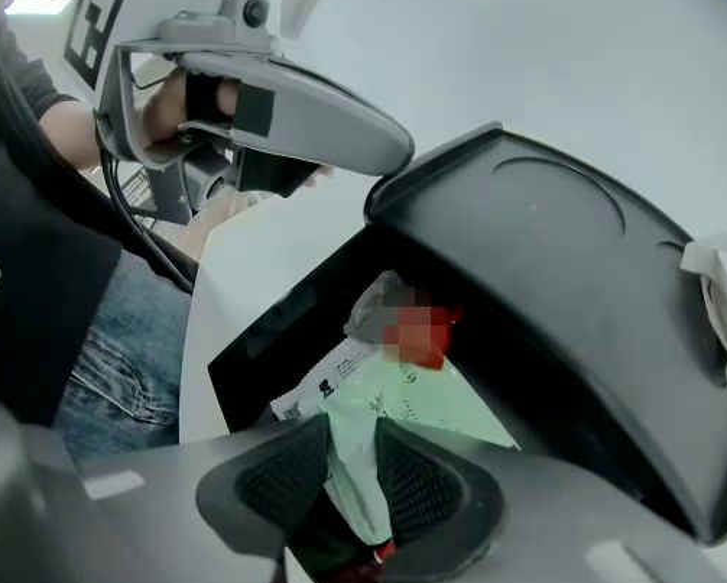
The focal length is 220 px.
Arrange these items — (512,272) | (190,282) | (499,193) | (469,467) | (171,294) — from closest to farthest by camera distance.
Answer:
(469,467) < (512,272) < (499,193) < (171,294) < (190,282)

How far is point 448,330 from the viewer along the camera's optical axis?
0.360ft

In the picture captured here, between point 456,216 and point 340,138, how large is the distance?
6.0 centimetres

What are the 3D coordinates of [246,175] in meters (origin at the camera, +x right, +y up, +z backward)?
(-0.073, 0.075, -0.121)

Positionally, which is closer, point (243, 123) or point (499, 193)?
point (243, 123)

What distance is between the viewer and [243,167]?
115 mm

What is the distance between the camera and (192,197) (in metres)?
0.102

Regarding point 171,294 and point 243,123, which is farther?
point 171,294

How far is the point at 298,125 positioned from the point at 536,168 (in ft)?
0.452

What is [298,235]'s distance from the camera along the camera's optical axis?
0.238 metres

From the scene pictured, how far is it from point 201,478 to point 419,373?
0.100 metres

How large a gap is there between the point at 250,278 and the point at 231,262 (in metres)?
0.055

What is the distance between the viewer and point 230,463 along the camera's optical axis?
45 mm

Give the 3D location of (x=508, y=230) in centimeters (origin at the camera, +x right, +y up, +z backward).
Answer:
(6.3, 2.8, -8.6)

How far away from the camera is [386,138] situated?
79 millimetres

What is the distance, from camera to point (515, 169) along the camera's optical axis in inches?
4.31

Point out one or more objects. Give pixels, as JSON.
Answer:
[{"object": "open black box", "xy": [580, 278]}, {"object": "green packet", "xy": [398, 401]}]

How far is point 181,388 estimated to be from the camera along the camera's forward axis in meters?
0.165
